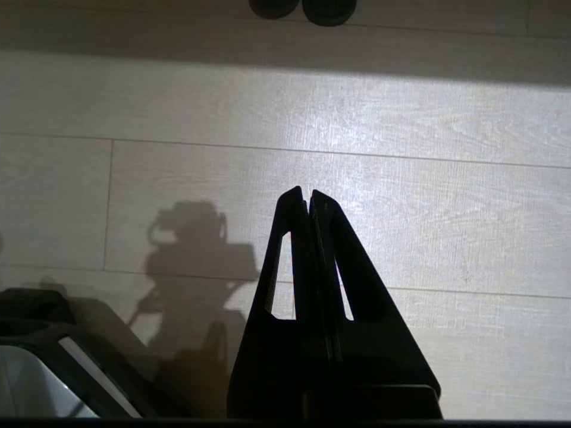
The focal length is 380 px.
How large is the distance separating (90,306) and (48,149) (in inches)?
9.44

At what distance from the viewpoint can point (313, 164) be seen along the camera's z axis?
1.862 feet

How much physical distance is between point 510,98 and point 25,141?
722mm

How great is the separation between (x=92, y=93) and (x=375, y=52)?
424 mm

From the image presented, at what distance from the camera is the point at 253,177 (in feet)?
1.856

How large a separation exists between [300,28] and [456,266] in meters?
0.418

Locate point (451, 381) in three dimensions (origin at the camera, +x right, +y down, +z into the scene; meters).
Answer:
(0.240, 0.243, 0.558)

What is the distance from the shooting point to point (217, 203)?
56.4 cm

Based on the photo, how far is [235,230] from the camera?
1.848 feet

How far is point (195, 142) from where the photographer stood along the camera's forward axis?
565mm

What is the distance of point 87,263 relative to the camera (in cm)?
55.7

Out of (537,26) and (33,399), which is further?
(537,26)

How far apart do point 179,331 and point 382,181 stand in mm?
369

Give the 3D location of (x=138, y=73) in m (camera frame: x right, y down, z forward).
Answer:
(-0.218, -0.209, 0.565)

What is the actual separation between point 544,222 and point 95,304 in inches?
26.35

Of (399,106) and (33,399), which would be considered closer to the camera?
(33,399)

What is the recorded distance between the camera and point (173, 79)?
567mm

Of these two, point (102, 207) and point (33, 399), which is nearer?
point (33, 399)

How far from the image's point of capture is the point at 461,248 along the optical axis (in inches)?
22.27

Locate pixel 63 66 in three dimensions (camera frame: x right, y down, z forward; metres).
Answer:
(-0.329, -0.219, 0.563)

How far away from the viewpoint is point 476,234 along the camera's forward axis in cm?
56.7
